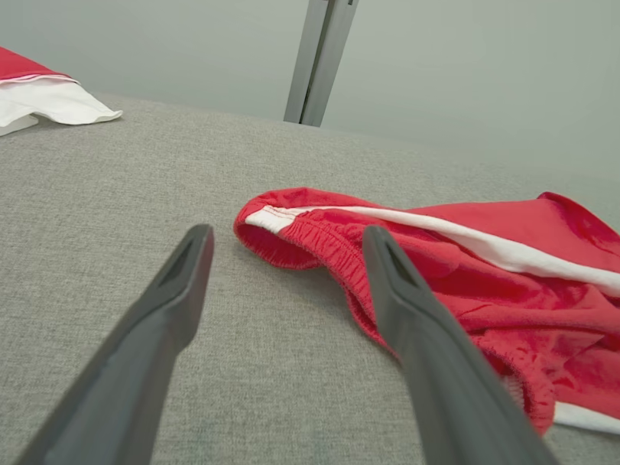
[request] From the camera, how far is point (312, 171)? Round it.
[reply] 13 inches
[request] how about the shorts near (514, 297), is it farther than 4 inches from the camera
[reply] Yes
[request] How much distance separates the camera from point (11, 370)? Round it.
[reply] 6 inches
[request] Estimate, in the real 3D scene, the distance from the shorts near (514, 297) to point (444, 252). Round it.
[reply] 2 inches
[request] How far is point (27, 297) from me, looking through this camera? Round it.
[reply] 7 inches
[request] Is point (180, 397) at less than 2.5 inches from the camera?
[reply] No
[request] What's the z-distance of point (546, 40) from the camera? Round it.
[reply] 28 inches
